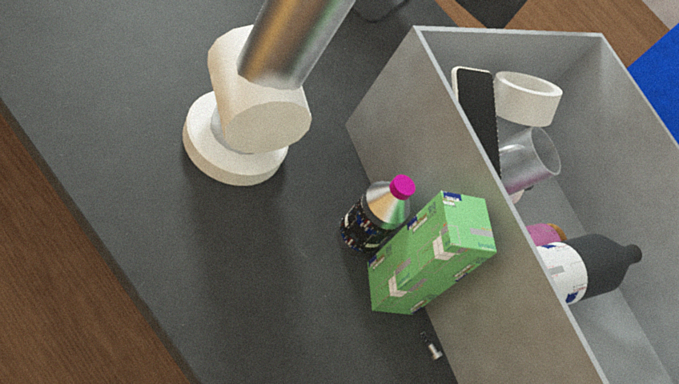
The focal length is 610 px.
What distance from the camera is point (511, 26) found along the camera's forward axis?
2.772 meters

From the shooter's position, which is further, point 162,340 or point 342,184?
point 342,184

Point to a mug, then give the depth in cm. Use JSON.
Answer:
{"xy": [526, 161], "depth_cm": 87.2}

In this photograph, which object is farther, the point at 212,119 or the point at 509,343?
the point at 212,119

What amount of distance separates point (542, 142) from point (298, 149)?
368 mm

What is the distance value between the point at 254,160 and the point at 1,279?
84.0 centimetres

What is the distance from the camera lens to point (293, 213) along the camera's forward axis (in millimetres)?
849

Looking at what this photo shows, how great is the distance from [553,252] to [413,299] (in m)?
0.208

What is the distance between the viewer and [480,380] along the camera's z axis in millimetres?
777

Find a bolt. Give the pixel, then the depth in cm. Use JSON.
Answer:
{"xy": [431, 347], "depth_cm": 81.4}

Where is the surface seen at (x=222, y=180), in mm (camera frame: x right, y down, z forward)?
(-156, -15, 820)

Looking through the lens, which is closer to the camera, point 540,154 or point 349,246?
point 349,246

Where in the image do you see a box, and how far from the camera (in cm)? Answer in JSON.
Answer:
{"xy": [431, 254], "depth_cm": 70.5}

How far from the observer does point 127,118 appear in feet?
2.688

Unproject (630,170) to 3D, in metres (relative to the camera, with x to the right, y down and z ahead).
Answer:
(0.471, -0.036, 0.996)

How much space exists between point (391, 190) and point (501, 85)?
0.864 feet

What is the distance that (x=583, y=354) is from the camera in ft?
2.101

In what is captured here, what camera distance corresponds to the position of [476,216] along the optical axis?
0.708 m

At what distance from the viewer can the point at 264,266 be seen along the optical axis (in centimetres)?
78.8

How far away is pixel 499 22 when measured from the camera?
1082 mm
